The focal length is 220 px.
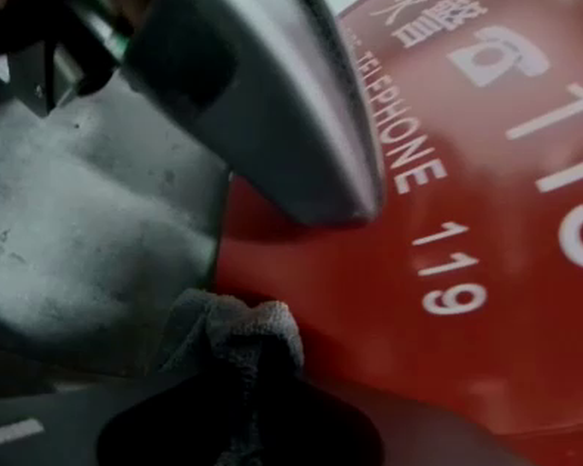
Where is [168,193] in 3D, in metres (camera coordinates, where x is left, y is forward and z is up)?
(0.115, 0.192, 0.039)

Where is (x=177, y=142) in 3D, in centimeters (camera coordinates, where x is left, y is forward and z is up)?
(12.2, 22.0, 10.3)

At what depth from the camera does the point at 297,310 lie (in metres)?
0.11

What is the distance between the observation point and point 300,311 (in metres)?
0.11

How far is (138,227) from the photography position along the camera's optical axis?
16.0 centimetres

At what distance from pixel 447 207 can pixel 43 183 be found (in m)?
0.25

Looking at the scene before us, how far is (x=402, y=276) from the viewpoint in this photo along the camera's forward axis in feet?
0.25

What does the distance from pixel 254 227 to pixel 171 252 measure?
8.5cm

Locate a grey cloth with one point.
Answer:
(238, 331)

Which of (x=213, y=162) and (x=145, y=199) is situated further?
(x=213, y=162)

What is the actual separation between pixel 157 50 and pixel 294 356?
0.12 m

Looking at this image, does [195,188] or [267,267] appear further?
[195,188]

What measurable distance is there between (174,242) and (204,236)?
3.0 cm

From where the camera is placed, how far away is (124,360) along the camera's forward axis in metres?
0.12

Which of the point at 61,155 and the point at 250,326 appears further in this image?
the point at 61,155

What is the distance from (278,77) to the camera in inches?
1.30

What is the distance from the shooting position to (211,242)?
0.21m

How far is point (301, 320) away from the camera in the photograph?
109 mm
